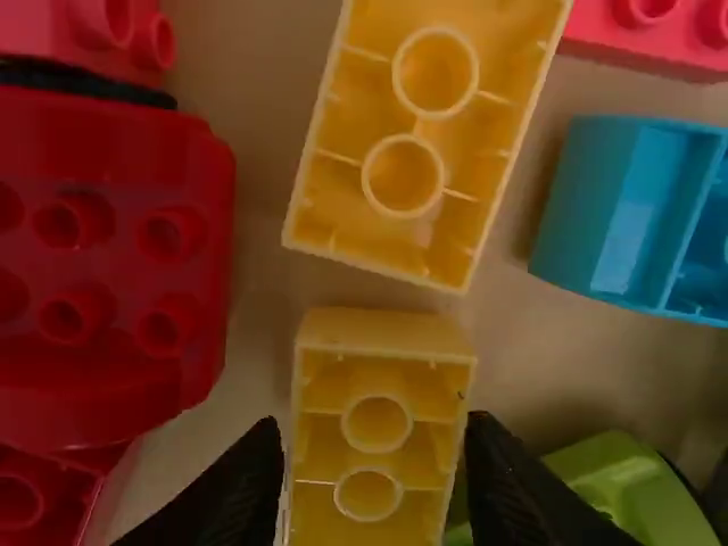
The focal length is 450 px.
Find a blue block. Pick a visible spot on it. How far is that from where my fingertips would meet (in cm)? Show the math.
Where the fingertips would meet: at (376, 438), depth ≈ 9.5 cm
Blue block: at (633, 216), depth ≈ 7.8 cm
Forward = object depth - fingertip depth = 7.8 - 9.5 = -1.7 cm
Right of the fingertips ≈ 4.5 cm
Down from the fingertips ≈ -4.5 cm
Total distance = √(forward² + right² + down²) = √((-1.7)² + 4.5² + (-4.5)²) = 6.6 cm
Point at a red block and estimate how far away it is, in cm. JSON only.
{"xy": [671, 30], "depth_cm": 8.0}
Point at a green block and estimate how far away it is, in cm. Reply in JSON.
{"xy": [625, 489], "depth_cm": 9.7}
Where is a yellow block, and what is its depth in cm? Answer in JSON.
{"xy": [380, 341], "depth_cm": 8.2}
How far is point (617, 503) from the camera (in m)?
0.096
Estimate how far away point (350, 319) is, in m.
0.093
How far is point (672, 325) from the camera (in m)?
0.104
